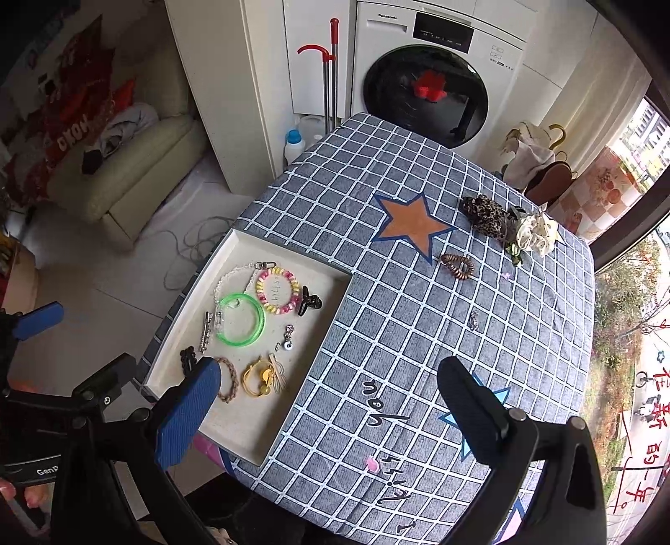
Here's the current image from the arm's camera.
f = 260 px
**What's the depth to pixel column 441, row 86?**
About 0.656 m

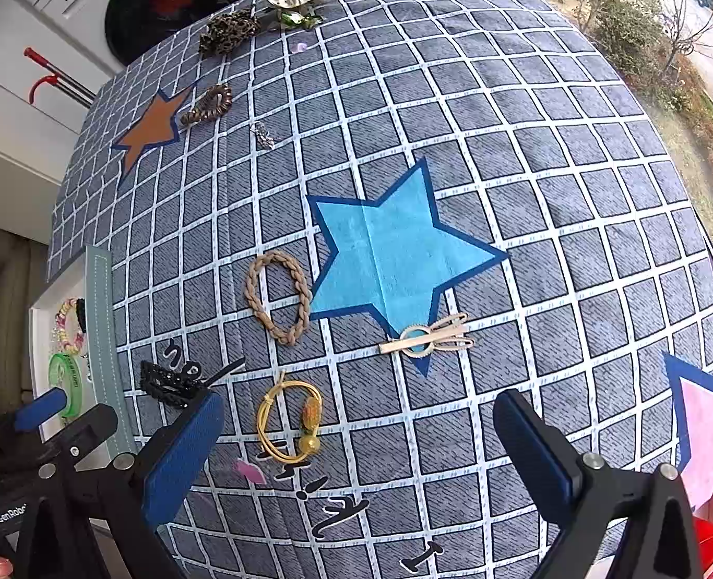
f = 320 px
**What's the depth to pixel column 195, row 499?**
About 0.199 m

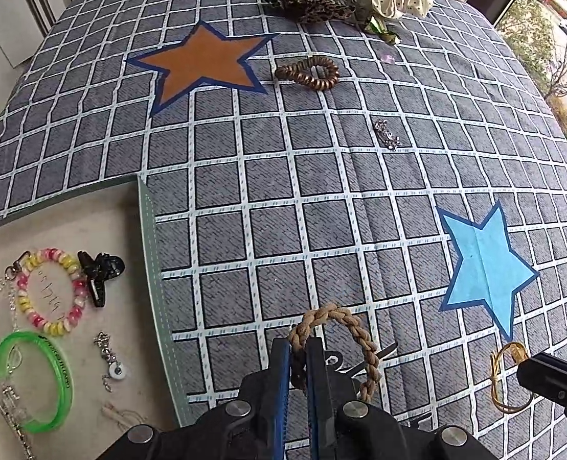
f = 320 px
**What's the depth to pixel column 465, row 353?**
About 0.209 m

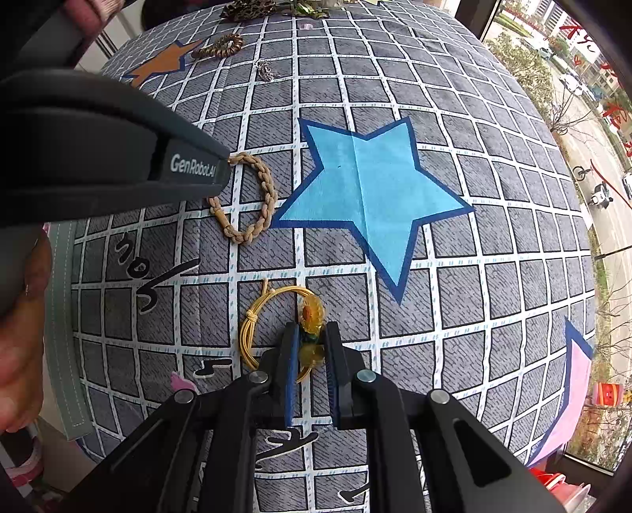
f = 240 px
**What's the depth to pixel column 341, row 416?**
About 0.063 m

